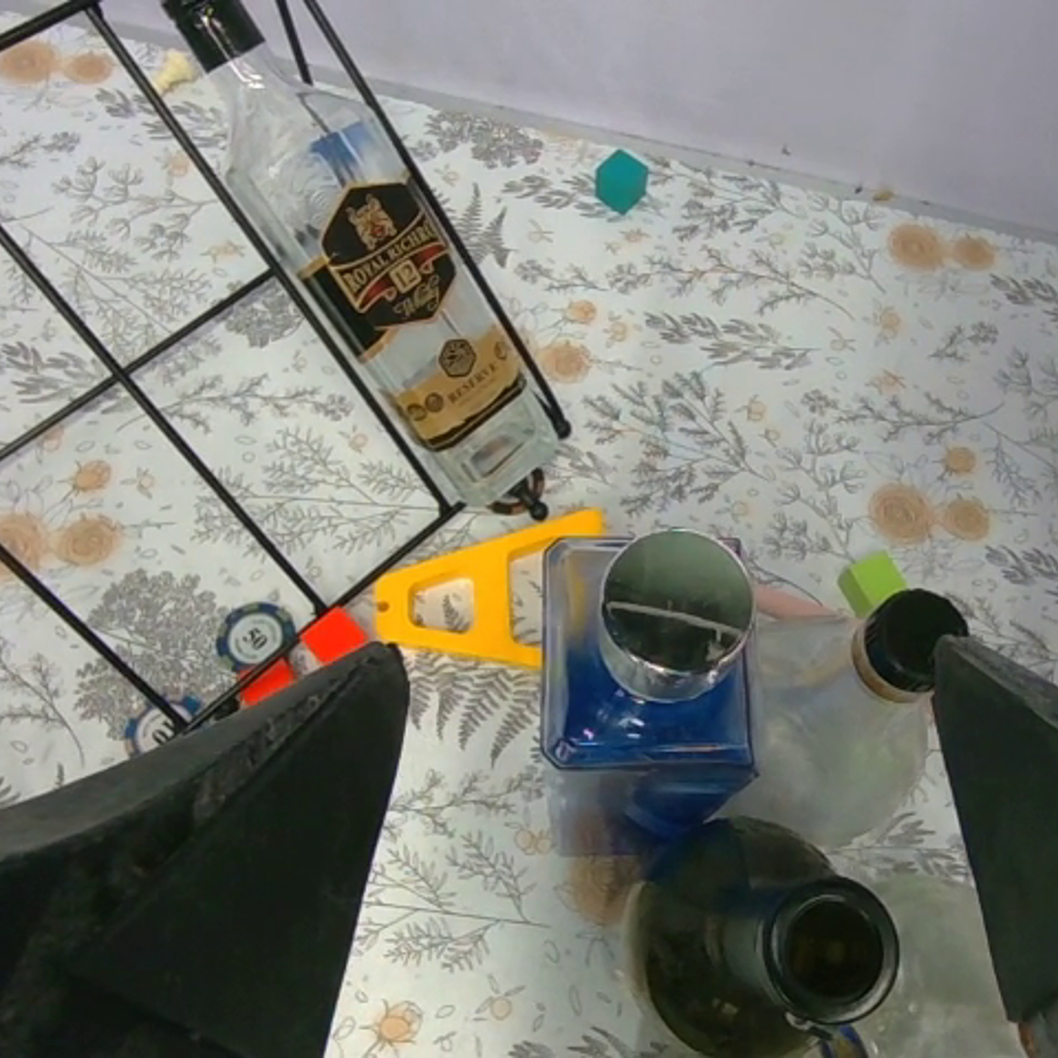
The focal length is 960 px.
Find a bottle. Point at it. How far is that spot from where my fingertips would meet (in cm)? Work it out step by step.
Where the fingertips would meet: at (667, 657), depth ~ 14.9 cm
Bottle: at (316, 175), depth ~ 41.6 cm
Ahead = object depth - fingertip depth = 41.6 - 14.9 = 26.7 cm
Right of the fingertips ~ -15.5 cm
Down from the fingertips ~ -17.8 cm
Distance = sqrt(ahead**2 + right**2 + down**2) = sqrt(26.7**2 + (-15.5)**2 + (-17.8)**2) = 35.6 cm
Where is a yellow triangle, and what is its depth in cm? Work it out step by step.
Location: (479, 563)
Edge pixels: (480, 546), (519, 663)
Size in pixels = sqrt((519 - 480)**2 + (663 - 546)**2) = 123 px
Physical size ~ 6.7 cm
Depth = focal length * physical size / size in pixels = 960 * 6.7 / 123 = 52.3 cm
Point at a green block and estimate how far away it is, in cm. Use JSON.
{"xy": [860, 574], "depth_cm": 52.6}
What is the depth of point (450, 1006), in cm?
44.5
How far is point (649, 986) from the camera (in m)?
0.29
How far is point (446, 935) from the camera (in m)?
0.46
